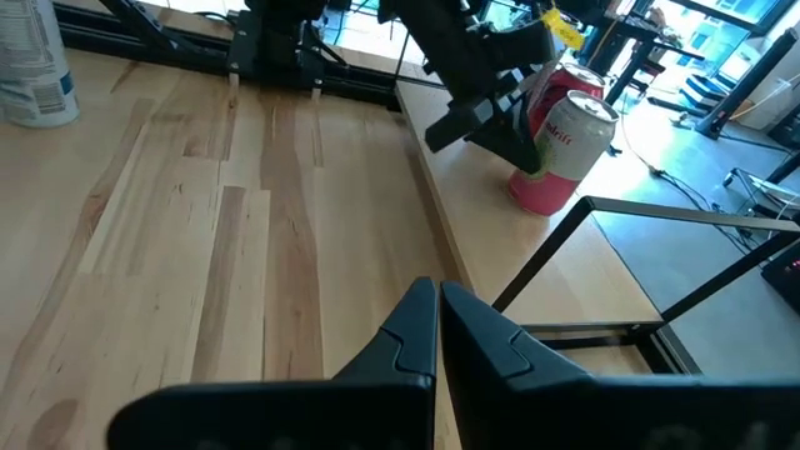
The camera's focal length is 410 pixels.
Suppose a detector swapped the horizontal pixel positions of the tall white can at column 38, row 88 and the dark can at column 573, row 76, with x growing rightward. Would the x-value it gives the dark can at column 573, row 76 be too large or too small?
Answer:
too small
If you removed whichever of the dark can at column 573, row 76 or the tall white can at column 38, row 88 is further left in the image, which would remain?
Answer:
the dark can
